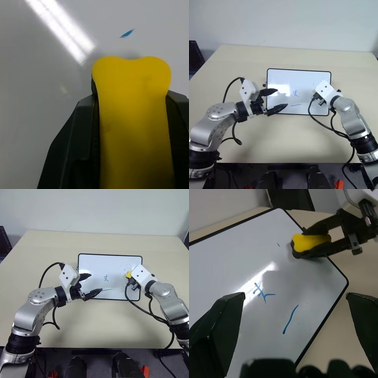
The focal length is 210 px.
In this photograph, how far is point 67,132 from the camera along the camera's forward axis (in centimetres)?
7.0

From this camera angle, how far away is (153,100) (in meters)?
0.088

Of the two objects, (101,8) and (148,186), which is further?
(101,8)

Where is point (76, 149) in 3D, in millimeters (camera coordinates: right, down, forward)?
(-5, 16, 64)

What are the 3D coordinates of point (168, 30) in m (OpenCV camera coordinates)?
(0.043, -0.037, 0.119)

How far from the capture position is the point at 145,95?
0.293 feet

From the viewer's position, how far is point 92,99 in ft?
0.290

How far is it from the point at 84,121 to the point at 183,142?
0.111 feet

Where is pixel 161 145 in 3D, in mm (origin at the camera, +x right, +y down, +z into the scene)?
(26, 20, 80)

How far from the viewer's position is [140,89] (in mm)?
91

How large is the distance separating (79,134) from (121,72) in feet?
0.125

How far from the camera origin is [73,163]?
62 millimetres

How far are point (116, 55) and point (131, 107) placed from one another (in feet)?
0.139

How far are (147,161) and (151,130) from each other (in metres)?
0.012

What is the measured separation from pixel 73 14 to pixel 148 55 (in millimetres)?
49

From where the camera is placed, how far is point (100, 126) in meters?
0.083

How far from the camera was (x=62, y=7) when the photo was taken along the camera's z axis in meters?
0.120

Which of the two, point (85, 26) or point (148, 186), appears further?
point (85, 26)

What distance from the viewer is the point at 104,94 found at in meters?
0.089

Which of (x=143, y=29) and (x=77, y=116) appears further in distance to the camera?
(x=143, y=29)

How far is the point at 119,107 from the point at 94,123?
1.5cm
